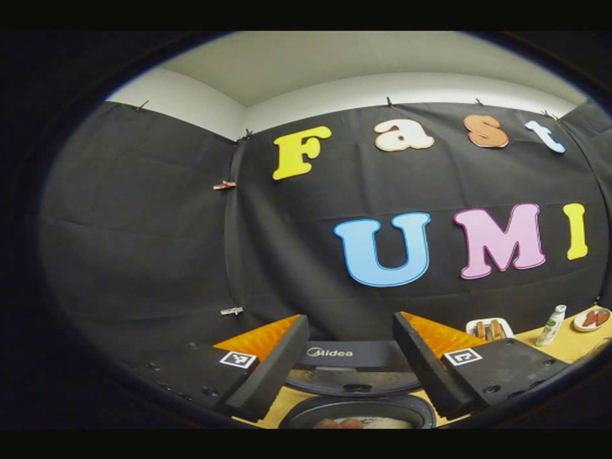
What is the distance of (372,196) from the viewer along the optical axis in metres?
0.725

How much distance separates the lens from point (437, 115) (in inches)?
25.63

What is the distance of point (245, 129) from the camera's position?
1.117 m

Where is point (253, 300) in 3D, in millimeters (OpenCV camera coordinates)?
(-252, 361, 886)

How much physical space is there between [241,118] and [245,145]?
0.396m

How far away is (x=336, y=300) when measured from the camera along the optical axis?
0.738 meters

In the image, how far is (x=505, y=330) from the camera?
29.2 centimetres

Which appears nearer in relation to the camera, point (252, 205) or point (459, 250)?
point (459, 250)

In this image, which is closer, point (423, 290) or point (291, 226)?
point (423, 290)

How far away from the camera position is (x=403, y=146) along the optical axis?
2.299 feet

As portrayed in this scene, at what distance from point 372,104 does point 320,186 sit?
23.04 inches

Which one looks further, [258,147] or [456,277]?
[258,147]

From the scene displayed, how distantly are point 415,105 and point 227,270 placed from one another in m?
1.250

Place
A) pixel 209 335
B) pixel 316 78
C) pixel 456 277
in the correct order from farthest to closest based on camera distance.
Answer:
pixel 316 78
pixel 209 335
pixel 456 277

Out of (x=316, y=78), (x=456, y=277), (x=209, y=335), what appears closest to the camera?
(x=456, y=277)

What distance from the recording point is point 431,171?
2.111 feet

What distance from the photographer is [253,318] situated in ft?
2.872

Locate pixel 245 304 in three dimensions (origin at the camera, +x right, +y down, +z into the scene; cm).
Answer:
(-29.8, 39.0, 88.7)

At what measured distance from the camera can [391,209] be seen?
2.278 feet

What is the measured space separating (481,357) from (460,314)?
75.1 centimetres

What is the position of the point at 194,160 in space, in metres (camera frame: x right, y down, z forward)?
(-0.563, -0.376, 0.859)

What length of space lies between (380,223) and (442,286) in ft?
1.148

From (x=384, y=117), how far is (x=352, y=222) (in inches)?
22.89
